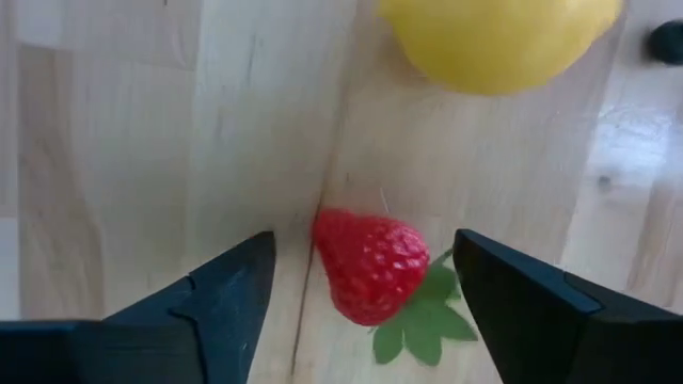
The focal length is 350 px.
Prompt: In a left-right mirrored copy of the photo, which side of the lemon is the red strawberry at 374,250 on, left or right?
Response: Right.

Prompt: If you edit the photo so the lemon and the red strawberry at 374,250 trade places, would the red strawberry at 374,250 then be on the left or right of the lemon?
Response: Right.

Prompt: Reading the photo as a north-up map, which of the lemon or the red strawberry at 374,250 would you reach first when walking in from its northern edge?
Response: The lemon.

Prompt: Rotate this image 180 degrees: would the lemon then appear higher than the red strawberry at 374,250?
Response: No.

